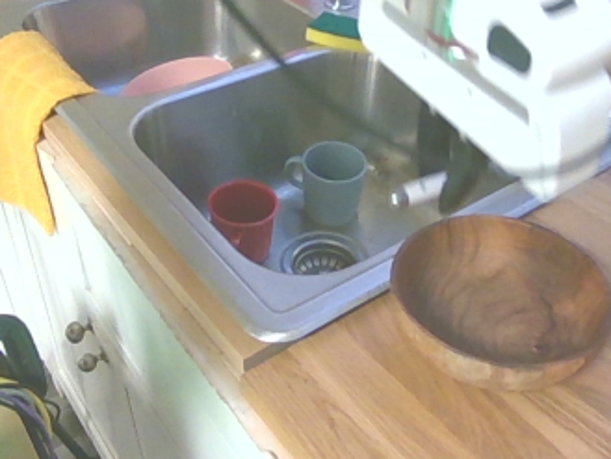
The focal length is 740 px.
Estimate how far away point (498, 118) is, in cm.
42.9
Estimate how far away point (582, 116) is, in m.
0.386
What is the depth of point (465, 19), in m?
0.390
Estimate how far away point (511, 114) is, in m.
0.421
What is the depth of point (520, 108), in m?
0.412
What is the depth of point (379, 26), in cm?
51.2
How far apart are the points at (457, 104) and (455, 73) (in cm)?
2.1
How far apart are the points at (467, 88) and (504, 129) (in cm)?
3.6
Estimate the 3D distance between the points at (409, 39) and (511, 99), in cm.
9.4
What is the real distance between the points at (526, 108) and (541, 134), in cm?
2.3
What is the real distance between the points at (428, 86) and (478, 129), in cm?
5.1
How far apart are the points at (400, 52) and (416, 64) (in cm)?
1.9
